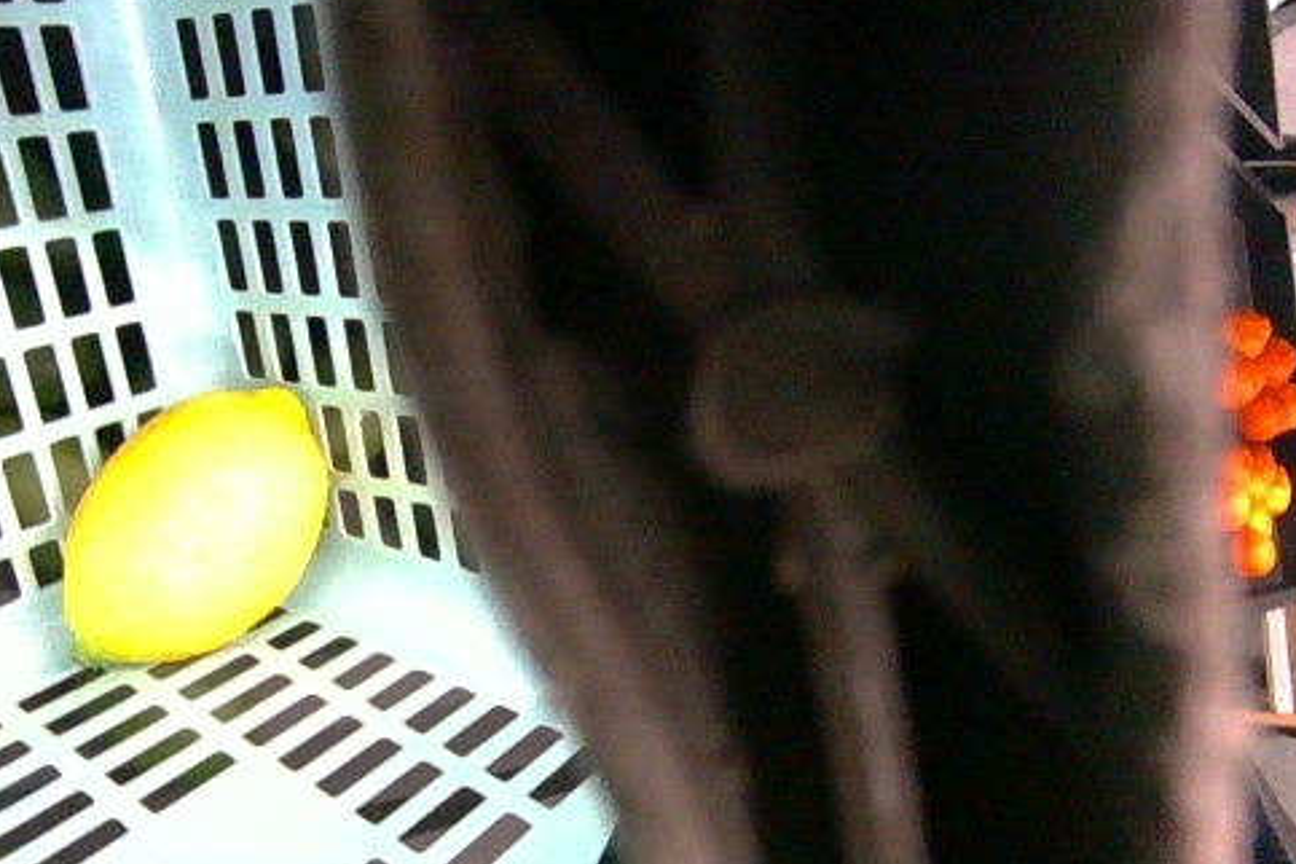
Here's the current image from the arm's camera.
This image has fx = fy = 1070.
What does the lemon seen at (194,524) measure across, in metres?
Probably around 0.07 metres.
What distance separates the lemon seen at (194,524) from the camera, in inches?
Looks like 12 inches.
